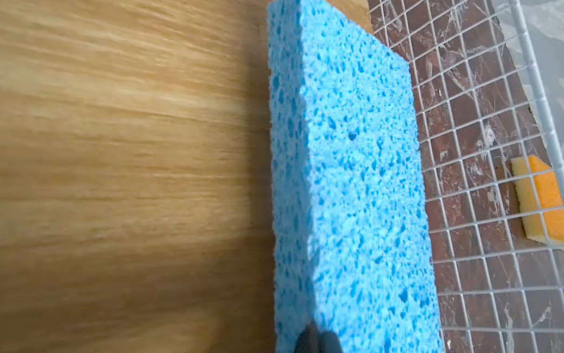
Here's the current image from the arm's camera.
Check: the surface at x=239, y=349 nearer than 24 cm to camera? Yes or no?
yes
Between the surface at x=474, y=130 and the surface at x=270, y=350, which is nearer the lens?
the surface at x=270, y=350
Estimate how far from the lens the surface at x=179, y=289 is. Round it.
approx. 10 cm
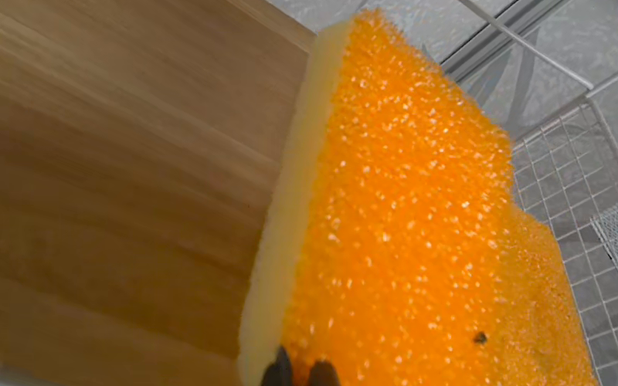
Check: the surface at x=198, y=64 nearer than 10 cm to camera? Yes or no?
no
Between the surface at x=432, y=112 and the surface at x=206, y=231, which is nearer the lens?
the surface at x=432, y=112
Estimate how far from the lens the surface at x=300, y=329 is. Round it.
approx. 10 cm
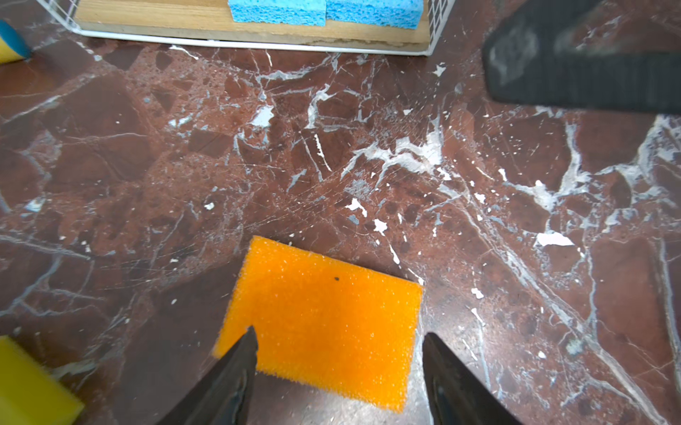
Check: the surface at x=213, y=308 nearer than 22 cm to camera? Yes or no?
yes
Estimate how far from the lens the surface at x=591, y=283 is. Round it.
approx. 18 cm
